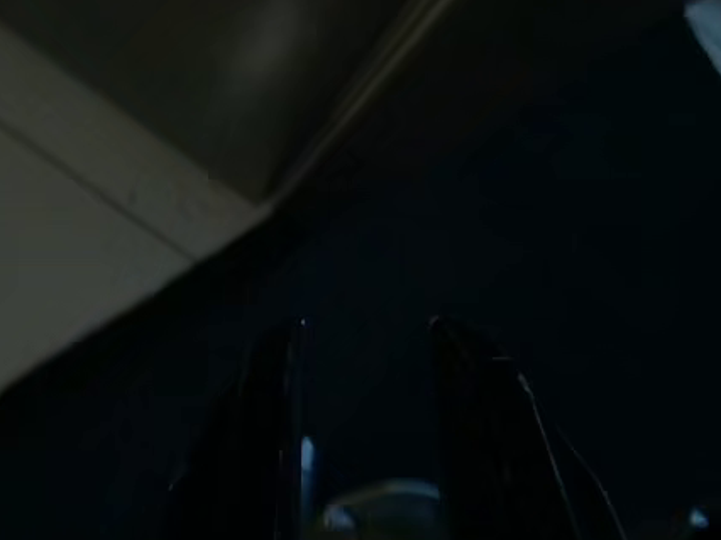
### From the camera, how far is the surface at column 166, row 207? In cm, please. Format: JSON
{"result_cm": 76.4}

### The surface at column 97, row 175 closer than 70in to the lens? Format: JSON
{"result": true}

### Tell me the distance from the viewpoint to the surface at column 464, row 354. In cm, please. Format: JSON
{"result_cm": 9.6}

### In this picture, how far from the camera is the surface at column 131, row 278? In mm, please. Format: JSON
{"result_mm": 722}

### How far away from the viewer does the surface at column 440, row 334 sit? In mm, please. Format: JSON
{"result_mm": 102}

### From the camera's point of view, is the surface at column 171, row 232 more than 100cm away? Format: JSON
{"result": false}

